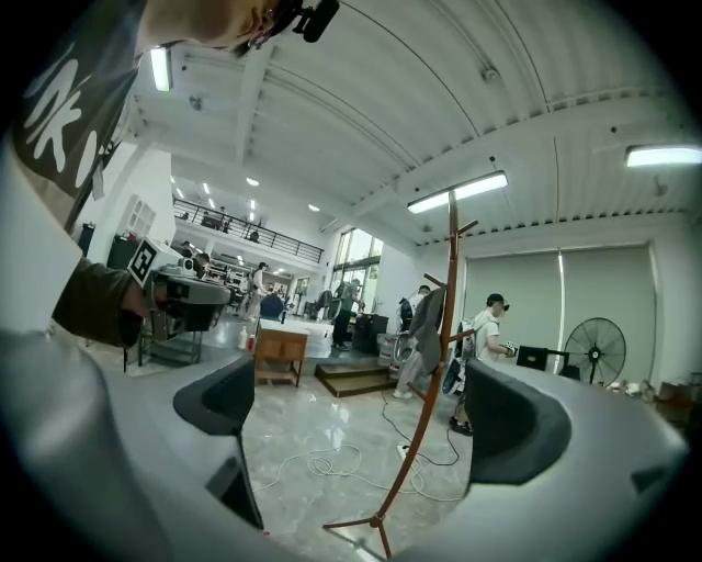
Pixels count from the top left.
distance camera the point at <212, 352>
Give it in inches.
66.2 in.

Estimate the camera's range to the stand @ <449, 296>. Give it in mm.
511 mm.

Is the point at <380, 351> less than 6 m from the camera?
Yes.

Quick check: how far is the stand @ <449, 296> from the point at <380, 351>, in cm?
289.9 cm.

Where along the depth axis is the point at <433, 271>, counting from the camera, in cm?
343.5 cm.

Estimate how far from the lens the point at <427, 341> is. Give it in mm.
482 mm.

